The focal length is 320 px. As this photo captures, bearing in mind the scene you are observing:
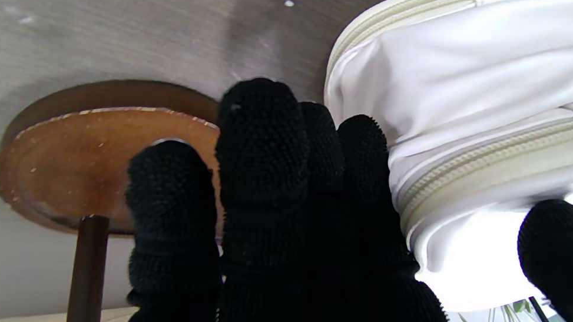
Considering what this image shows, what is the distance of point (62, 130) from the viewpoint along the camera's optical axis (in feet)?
0.44

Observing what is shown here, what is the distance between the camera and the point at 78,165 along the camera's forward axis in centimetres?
15.5

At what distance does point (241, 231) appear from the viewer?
85 mm

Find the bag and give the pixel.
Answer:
[486,82]

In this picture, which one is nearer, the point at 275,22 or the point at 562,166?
the point at 562,166

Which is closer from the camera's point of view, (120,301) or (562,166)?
(562,166)

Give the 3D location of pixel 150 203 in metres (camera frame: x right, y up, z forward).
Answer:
(-0.036, -0.011, 0.088)

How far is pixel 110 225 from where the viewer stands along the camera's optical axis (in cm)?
20.2

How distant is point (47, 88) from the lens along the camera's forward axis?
0.431 feet

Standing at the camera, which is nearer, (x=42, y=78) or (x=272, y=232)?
(x=272, y=232)

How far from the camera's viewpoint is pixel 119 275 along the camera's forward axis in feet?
0.93

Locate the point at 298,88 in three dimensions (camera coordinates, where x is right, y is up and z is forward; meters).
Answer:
(0.006, 0.035, 0.157)

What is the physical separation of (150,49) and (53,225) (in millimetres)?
125

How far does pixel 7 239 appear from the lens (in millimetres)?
210

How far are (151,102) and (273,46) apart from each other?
5.4 centimetres

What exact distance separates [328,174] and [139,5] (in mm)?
85

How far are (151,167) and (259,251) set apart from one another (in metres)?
0.04

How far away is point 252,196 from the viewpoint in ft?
0.26
